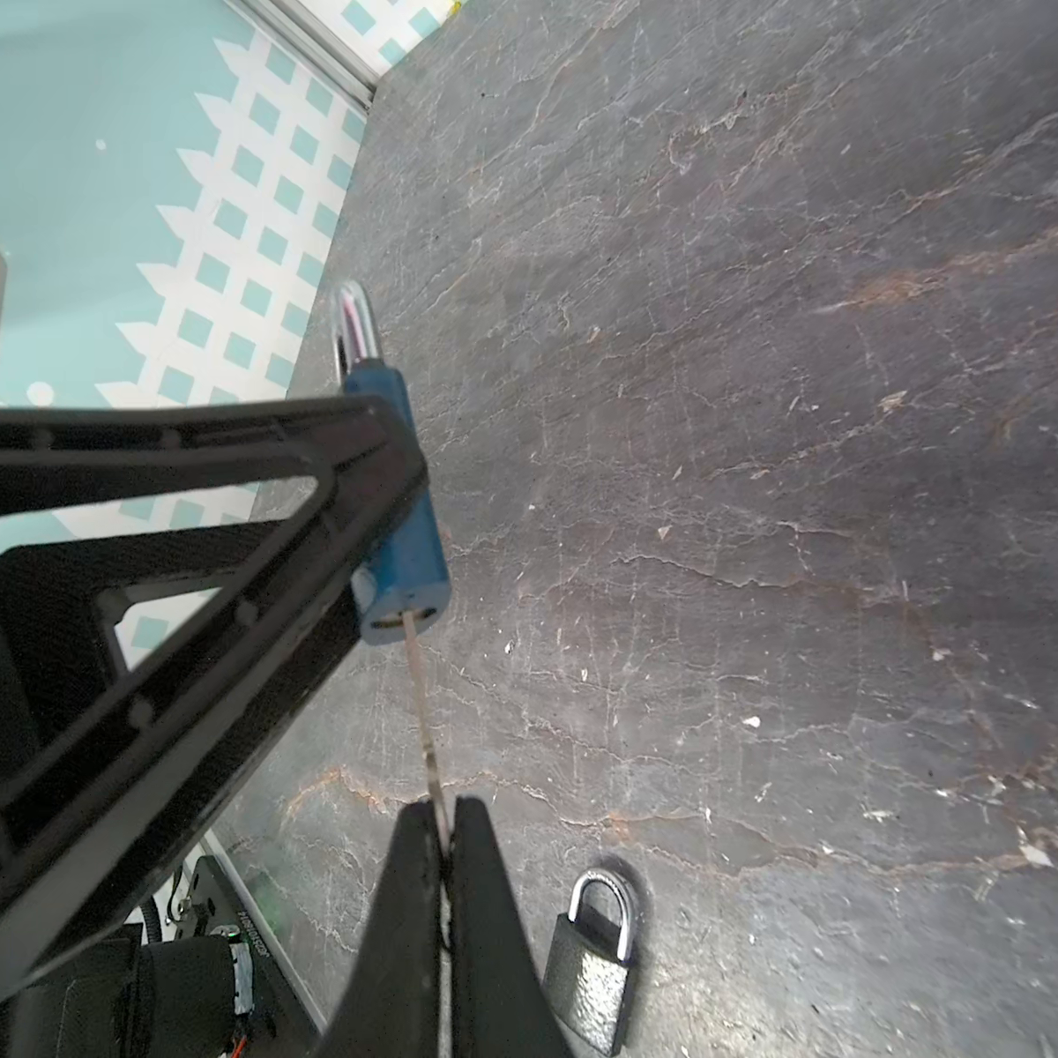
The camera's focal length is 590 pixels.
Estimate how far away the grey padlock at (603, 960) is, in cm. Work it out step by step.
Physical span ≈ 3.1 cm
Opposite edges: (550, 950), (634, 967)
Span in pixels = √((634 − 550)² + (967 − 950)²) = 86 px
Distance from the camera = focal length × physical span ÷ span in pixels = 590 × 3.1 ÷ 86 = 21.3 cm
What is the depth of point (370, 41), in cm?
65.9
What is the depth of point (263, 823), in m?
0.425
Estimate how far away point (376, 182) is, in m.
0.578
